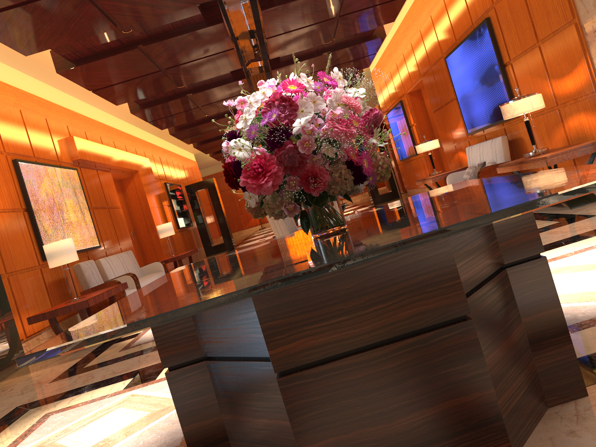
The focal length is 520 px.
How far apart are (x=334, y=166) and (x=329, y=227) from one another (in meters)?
0.28

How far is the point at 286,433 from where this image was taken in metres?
1.48

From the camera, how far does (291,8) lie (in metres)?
6.60

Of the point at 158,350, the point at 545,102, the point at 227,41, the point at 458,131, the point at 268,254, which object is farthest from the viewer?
the point at 458,131

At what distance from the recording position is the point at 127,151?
41.5 ft

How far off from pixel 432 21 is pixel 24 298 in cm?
798

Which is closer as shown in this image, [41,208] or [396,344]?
[396,344]

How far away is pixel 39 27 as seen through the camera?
508 centimetres

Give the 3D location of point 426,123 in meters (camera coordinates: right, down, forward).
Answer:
(3.14, -1.94, 12.56)

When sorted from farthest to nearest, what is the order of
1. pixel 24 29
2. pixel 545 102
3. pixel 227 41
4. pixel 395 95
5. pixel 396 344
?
pixel 395 95, pixel 227 41, pixel 545 102, pixel 24 29, pixel 396 344

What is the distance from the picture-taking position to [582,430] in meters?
1.53

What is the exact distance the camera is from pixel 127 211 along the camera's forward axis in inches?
488

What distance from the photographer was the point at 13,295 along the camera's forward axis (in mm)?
6190

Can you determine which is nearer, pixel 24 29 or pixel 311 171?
pixel 311 171

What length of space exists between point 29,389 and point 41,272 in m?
2.77

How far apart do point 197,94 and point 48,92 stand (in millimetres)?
2592

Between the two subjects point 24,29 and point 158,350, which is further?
point 24,29

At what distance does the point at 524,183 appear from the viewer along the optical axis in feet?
5.21

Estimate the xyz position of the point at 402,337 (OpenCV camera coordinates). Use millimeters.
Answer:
(266, 344, 1313)

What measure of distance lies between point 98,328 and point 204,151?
15.5 meters

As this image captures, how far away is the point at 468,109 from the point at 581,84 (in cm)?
322

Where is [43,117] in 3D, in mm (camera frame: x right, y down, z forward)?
(-4184, -1406, 8474)

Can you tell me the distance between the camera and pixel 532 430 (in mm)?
1598
